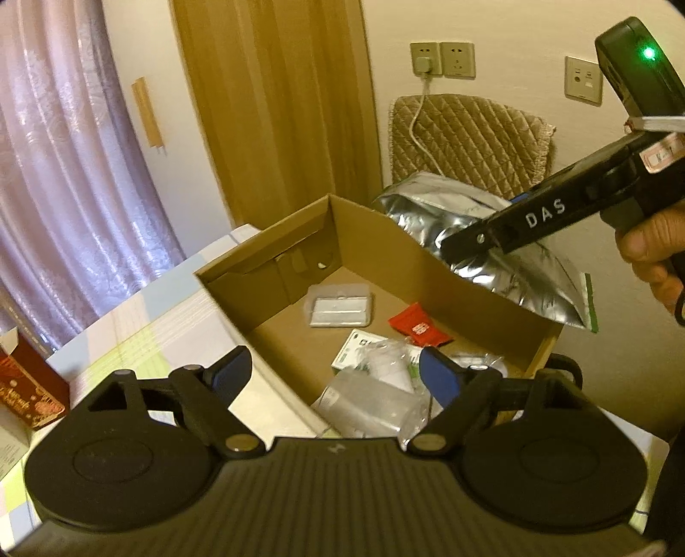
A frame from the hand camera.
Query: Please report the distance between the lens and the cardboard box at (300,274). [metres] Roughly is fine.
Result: 0.44 metres
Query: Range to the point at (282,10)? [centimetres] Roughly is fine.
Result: 49 centimetres
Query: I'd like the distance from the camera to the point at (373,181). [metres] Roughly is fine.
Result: 0.91 metres
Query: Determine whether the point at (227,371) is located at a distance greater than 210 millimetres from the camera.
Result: no
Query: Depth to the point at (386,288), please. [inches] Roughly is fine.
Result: 17 inches
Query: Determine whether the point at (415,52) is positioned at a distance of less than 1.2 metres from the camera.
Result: yes
